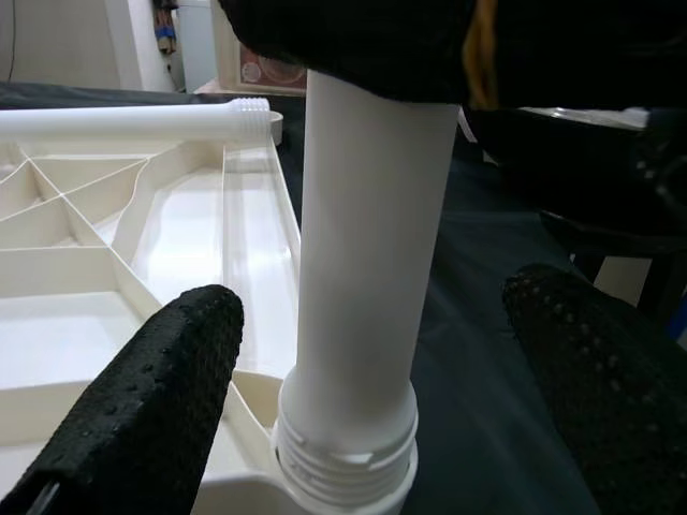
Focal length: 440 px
Measured from the camera, the closer of the surface at 615,420 and the surface at 319,410 is the surface at 615,420.
Of the surface at 350,61 and the surface at 31,188, the more remote from the camera is the surface at 31,188.
Seen from the camera, the surface at 396,181 lies at a depth of 9.7 cm.
Seen from the camera, the surface at 42,167 lies at a depth of 35.2 cm.
From the viewpoint of this photo, the surface at 603,493 is 6.7 cm away.
Straight-line distance, the surface at 603,493 to the surface at 350,61: 7.9 cm.
